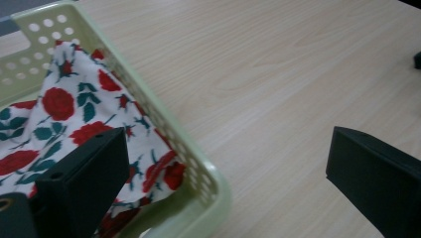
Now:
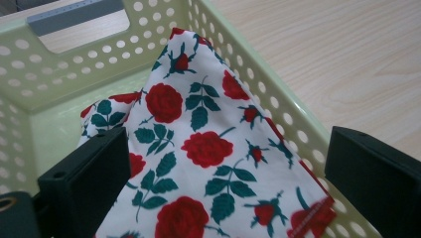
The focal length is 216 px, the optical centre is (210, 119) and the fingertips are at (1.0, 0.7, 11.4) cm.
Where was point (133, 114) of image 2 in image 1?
[32, 117]
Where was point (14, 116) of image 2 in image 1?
out of view
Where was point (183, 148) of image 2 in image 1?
[71, 136]
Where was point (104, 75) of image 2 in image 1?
[15, 91]
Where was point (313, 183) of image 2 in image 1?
[162, 143]
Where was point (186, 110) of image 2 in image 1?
[78, 107]
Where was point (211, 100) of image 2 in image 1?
[93, 95]
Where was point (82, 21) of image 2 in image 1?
out of view
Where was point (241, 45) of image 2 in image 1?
[109, 47]
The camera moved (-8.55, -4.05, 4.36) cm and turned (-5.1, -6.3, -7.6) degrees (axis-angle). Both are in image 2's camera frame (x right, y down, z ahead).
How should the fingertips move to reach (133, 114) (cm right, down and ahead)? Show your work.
Match in image 1: (32, 117)
Lens distortion: small
With the camera's turn undone = (32, 117) rotated by (5.1, 6.3, 7.6) degrees = (70, 78)
Disparity in x = 70 - 133 = -63 px
Pixels from centre = 70 - 210 = -140 px
Depth = (focal length * move right - pixels from centre * move ahead) / disparity = (216 * (-8.55) - (-140) * 4.36) / (-63) = (-1846.8 - (-610.4)) / (-63) = -1236.4 / (-63) = 19.6 cm
Right of the camera = (x - centre x) * depth / focal length = (133 - 210) * 19.6 / 216 = -7.0 cm
Down from the camera = (y - centre y) * depth / focal length = (114 - 119) * 19.6 / 216 = -0.5 cm
Offset = (right, down, depth) - fingertips = (-7.0, -0.5, 19.6) - (1.0, 0.7, 11.4) = (-8.0, -1.2, 8.2) cm
Between the fingers? no
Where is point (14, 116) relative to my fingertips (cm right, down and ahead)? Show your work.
Match in image 1: out of view, so can't triangulate
Estimated depth ≈ 20.3 cm
Right of the camera ≈ -18.6 cm
Down from the camera ≈ -0.3 cm
Offset = (right, down, depth) - fingertips = (-18.6, -0.3, 20.3) - (1.0, 0.7, 11.4) = (-19.6, -1.0, 8.9) cm
Between the fingers? no
